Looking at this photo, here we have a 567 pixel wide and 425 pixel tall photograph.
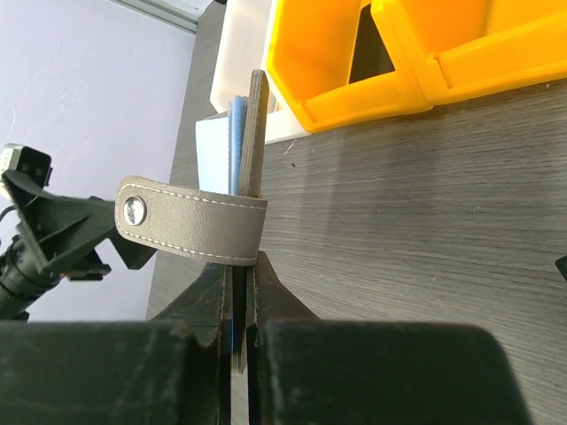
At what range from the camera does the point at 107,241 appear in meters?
0.76

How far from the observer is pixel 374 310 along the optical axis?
0.910 feet

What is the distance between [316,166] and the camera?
0.36m

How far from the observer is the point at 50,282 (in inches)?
13.39

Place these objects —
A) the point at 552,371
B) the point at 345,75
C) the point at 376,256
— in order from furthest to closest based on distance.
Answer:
the point at 345,75
the point at 376,256
the point at 552,371

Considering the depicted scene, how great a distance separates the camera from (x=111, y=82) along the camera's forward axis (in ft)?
2.47

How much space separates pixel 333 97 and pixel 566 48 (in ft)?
0.46

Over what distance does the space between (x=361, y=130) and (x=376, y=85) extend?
7.3 cm

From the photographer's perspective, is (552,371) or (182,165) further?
(182,165)

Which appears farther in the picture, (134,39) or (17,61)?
(134,39)

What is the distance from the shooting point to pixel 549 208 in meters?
0.20

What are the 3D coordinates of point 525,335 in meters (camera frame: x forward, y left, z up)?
(0.198, -0.119, -0.060)

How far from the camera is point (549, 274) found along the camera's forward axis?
0.637ft

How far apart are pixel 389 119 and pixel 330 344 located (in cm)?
28.7

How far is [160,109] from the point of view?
0.81m

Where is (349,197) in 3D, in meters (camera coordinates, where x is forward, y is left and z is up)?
(0.320, -0.053, 0.013)

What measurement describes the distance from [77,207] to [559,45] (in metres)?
0.33
